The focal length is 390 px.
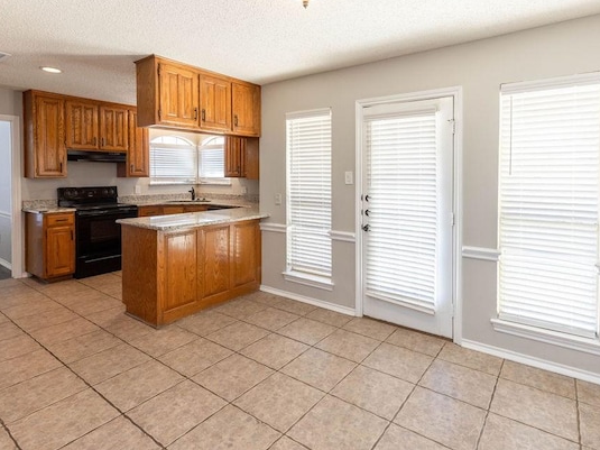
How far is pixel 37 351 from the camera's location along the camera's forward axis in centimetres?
300

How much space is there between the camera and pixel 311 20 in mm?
2685

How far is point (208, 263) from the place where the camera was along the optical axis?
13.1 feet

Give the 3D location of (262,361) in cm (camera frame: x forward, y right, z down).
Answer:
(286, -27, 101)

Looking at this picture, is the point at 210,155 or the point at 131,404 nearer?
the point at 131,404

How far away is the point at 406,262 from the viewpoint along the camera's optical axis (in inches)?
135

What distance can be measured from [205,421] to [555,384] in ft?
7.40

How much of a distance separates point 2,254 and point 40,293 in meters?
2.10

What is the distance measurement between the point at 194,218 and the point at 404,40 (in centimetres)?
260

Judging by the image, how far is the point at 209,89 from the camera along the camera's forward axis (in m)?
3.93

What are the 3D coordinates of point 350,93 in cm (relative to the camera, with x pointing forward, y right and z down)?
(368, 48, -124)

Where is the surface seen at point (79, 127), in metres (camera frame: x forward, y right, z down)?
(5.27, -3.01, -1.33)

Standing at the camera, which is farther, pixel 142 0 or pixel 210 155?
pixel 210 155

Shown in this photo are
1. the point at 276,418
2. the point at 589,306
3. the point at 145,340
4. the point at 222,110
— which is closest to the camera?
the point at 276,418

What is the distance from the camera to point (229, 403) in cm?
234

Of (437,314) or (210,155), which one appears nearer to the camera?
(437,314)

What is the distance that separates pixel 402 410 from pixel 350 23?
2547mm

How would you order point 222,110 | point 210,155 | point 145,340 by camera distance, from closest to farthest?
point 145,340 → point 222,110 → point 210,155

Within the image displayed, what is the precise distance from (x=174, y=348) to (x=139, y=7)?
245 centimetres

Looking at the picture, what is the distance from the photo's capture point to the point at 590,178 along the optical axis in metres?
2.56

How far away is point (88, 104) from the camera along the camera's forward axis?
5.33m

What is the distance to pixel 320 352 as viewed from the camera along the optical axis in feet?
9.91

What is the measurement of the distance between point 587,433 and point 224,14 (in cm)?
328
